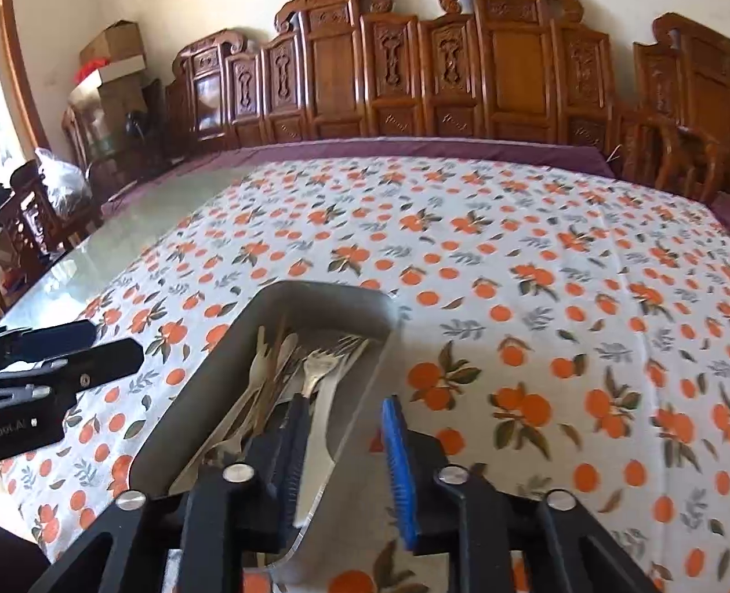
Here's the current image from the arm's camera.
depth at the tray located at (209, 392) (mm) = 236
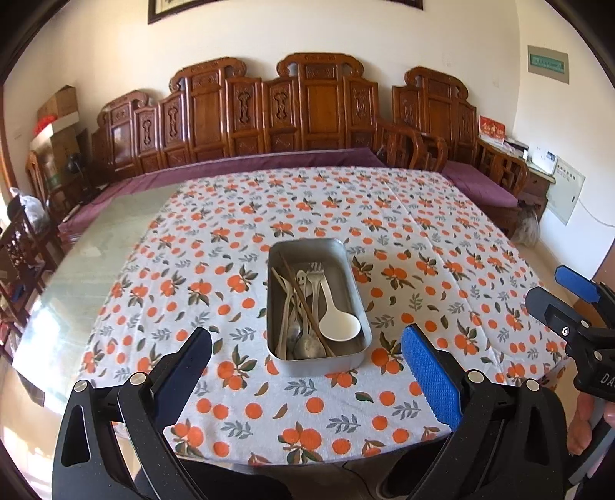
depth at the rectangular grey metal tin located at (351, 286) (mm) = 336
